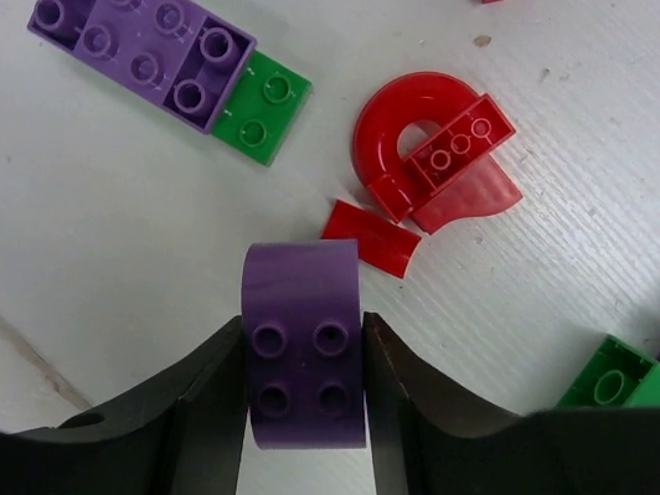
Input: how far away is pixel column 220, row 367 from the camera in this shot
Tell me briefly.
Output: 0.101 m, roughly.
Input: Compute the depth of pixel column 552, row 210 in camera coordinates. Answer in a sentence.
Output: It's 0.176 m away.
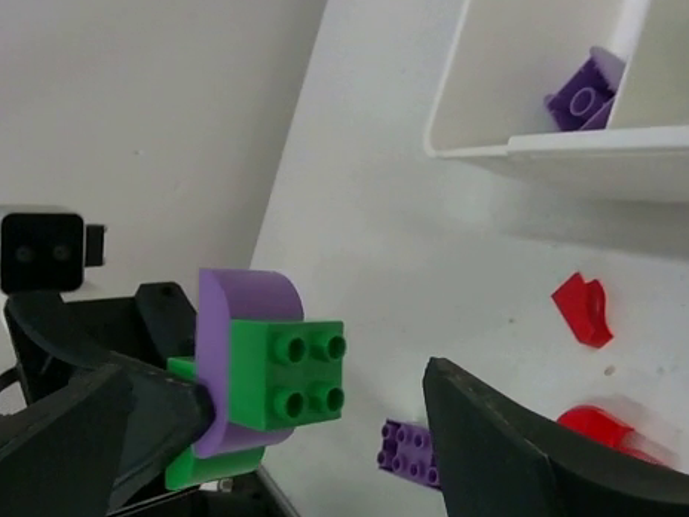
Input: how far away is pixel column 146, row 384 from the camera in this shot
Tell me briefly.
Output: 0.201 m, roughly.
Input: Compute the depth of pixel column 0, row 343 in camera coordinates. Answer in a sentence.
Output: It's 0.678 m away.
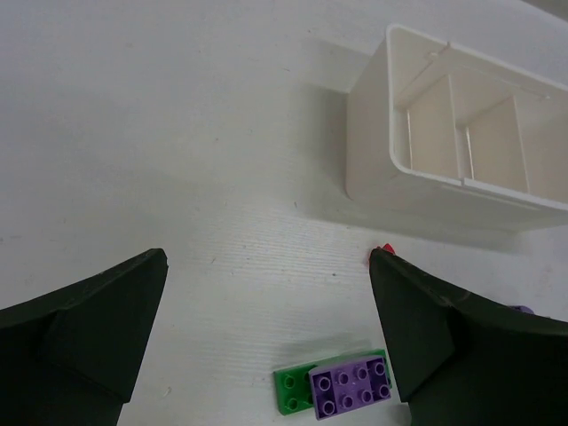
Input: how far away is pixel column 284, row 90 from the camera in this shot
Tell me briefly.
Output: 0.352 m, roughly.
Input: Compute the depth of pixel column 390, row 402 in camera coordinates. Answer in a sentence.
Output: It's 0.303 m away.
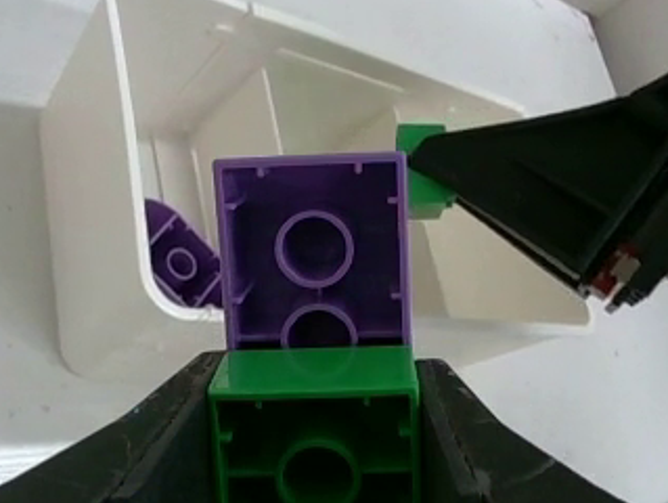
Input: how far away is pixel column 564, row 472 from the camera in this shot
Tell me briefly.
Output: 0.089 m, roughly.
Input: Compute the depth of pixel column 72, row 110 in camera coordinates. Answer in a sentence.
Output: It's 0.327 m away.
